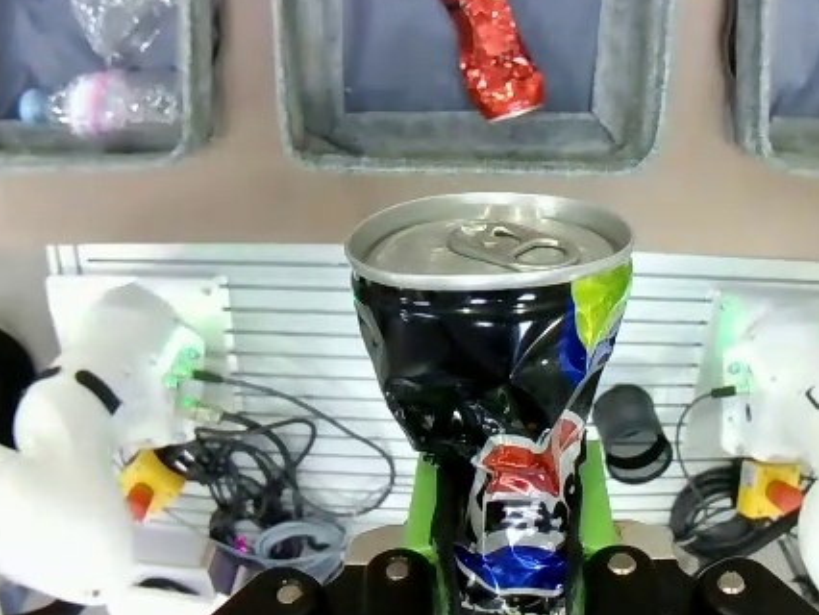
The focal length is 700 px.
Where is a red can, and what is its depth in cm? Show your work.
Position in the image: (506, 85)
Edges: (460, 50), (516, 28)
Size in pixels = sqrt((516 - 460)^2 + (50 - 28)^2) = 60 px
True size: about 4.5 cm
Distance from the camera = focal length * true size / size in pixels = 700 * 4.5 / 60 = 52.5 cm
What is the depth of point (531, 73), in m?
0.514
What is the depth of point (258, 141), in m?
0.575
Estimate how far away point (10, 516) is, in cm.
46.8
